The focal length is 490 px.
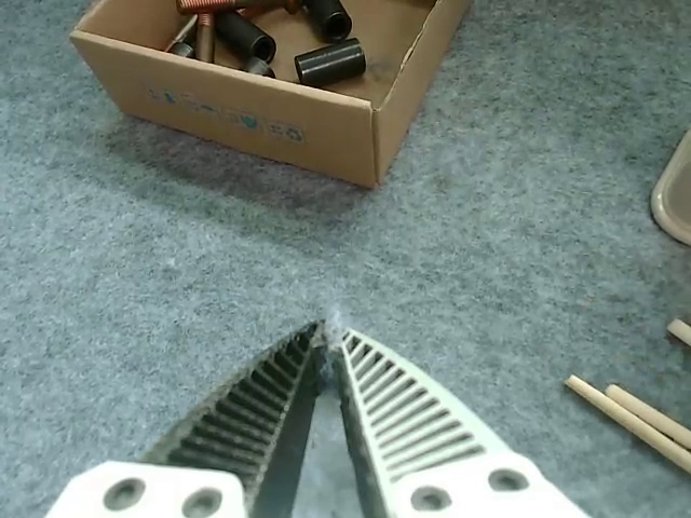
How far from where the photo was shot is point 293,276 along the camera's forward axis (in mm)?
211

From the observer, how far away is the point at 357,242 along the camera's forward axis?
8.57 inches

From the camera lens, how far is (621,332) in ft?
0.626

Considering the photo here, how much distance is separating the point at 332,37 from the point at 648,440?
24.1 centimetres

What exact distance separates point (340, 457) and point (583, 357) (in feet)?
0.325

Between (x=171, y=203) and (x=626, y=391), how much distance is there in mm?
209

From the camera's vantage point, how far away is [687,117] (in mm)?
241

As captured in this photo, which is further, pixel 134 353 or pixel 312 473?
pixel 134 353

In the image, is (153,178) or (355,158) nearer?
(355,158)

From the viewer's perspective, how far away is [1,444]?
18.6cm

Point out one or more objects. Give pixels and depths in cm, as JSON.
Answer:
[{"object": "basket", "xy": [676, 199], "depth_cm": 20.3}, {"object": "loose chopsticks", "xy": [633, 418], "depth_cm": 17.1}]

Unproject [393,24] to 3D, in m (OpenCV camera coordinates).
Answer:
(0.029, -0.134, 0.284)

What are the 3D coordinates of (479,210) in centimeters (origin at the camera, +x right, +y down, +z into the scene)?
(6.2, -2.0, 22.2)

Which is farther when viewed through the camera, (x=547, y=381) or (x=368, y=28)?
(x=368, y=28)

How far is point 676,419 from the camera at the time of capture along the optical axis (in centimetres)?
17.4

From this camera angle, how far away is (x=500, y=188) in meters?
0.227

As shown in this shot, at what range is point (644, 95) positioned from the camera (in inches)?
9.81

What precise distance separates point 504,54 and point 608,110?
2.51 inches
